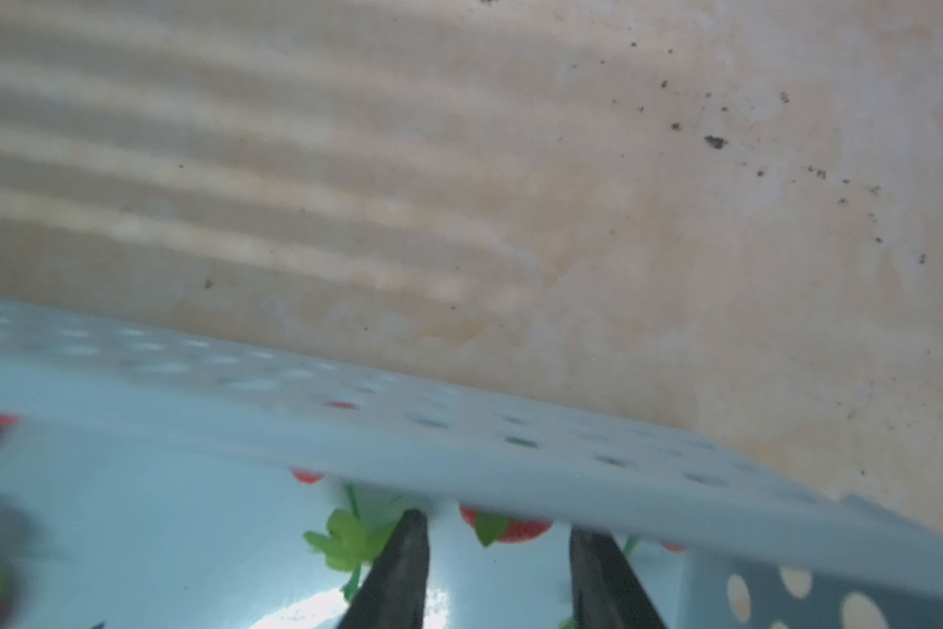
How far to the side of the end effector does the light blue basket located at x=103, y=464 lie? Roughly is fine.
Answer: 11 centimetres to the left
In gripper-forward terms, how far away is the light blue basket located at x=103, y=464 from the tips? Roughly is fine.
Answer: About 2 centimetres
